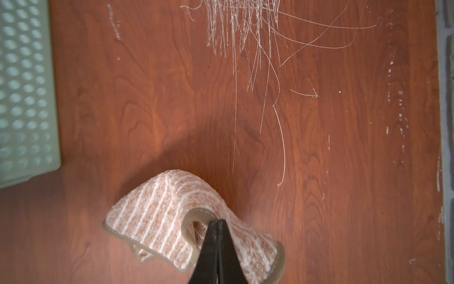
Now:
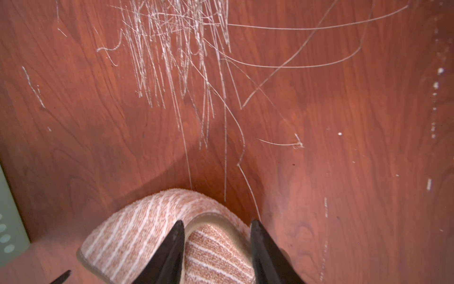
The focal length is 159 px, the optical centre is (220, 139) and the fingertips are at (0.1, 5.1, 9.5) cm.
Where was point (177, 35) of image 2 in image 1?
[243, 10]
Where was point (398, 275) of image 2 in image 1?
[370, 194]
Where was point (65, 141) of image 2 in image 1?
[132, 70]
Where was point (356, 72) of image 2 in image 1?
[350, 56]
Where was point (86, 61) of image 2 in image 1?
[169, 12]
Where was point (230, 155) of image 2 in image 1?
[268, 98]
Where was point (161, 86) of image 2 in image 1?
[225, 41]
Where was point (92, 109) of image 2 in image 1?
[164, 49]
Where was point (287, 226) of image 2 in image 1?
[303, 155]
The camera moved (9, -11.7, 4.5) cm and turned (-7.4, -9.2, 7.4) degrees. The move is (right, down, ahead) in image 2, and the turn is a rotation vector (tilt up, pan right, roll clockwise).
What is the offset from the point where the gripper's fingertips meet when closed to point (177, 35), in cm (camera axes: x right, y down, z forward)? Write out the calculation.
Match in image 1: (243, 10)
Lens distortion: small
Corrected for the turn = (243, 10) rotated by (7.4, 9.2, -7.4) degrees = (253, -37)
Parallax in x = 253 − 177 = 76 px
Pixels from centre = 253 − 220 = 33 px
Depth = (focal length × move right − pixels from centre × move ahead) / parallax = (159 × 9 − 33 × 4.5) / 76 = (1431 − 148.5) / 76 = 1282.5 / 76 = 16.9 cm
Right of the camera ≈ -4.5 cm
Down from the camera ≈ -10.4 cm
Offset = (right, down, depth) − fingertips = (-4.5, -10.4, 16.9) − (0.1, 5.1, 9.5) = (-4.6, -15.5, 7.4) cm
If I closed now, would that point be between the fingertips? no
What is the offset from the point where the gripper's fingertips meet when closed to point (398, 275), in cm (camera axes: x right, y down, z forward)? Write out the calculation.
Match in image 1: (370, 194)
Lens distortion: small
Corrected for the turn = (370, 194) rotated by (7.4, 9.2, -7.4) degrees = (427, 156)
Parallax in y = 156 − 275 = -119 px
Pixels from centre = 156 − 139 = 17 px
Depth = (focal length × move down − pixels from centre × move ahead) / parallax = (159 × (-11.7) − 17 × 4.5) / (-119) = (-1860.3 − 76.5) / (-119) = -1936.8 / (-119) = 16.3 cm
Right of the camera ≈ 18.3 cm
Down from the camera ≈ 12.9 cm
Offset = (right, down, depth) − fingertips = (18.3, 12.9, 16.3) − (0.1, 5.1, 9.5) = (18.2, 7.8, 6.8) cm
If I closed now, would that point be between the fingertips? no
